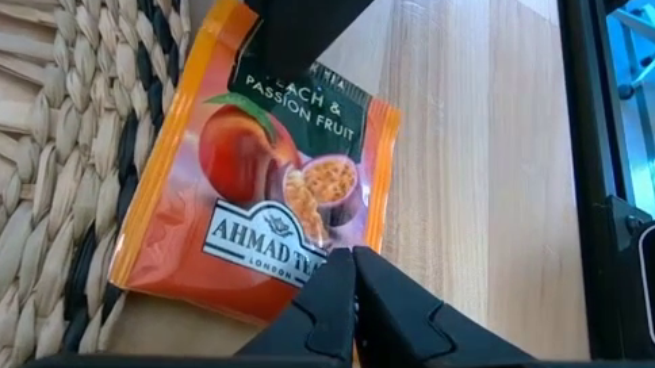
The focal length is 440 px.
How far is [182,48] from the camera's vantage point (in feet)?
0.344

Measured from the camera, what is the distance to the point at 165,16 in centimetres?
10.4

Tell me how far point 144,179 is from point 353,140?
0.057 meters

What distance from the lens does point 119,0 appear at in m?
0.098

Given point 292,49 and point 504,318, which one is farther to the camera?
point 504,318

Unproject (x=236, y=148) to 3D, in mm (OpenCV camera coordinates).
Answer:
(-22, -8, 102)

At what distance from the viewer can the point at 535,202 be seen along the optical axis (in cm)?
16.1

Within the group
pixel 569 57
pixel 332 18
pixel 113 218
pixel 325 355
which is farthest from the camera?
pixel 569 57

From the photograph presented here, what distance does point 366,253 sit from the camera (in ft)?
0.325

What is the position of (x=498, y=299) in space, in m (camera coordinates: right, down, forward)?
(0.052, 0.036, 0.138)

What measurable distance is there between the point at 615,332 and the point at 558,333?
20mm

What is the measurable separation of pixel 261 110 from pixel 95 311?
0.192 feet

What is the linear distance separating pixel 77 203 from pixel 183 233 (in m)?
0.021

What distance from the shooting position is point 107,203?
86 mm

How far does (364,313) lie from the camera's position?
84mm

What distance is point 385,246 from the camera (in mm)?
122

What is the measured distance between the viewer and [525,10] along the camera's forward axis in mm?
205

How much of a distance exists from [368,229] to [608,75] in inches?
6.55

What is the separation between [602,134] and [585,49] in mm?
46

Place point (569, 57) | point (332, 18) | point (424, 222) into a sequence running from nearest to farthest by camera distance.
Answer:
point (332, 18)
point (424, 222)
point (569, 57)

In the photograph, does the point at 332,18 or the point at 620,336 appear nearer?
the point at 332,18

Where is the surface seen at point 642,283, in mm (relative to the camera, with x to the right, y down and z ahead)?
(101, 32, 147)

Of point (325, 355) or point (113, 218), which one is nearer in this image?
point (325, 355)
